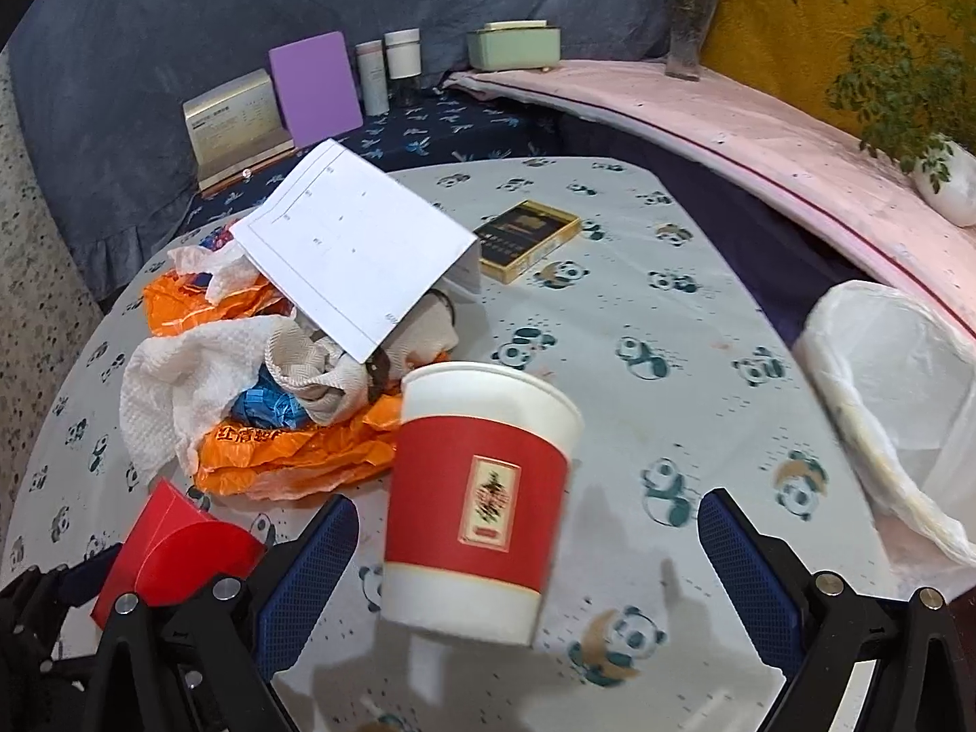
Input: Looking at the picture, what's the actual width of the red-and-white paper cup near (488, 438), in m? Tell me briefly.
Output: Just about 0.057 m.
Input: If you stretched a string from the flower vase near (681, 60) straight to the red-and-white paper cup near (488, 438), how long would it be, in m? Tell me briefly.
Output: Estimated: 1.171 m.
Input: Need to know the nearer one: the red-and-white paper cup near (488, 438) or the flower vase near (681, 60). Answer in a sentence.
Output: I'd say the red-and-white paper cup.
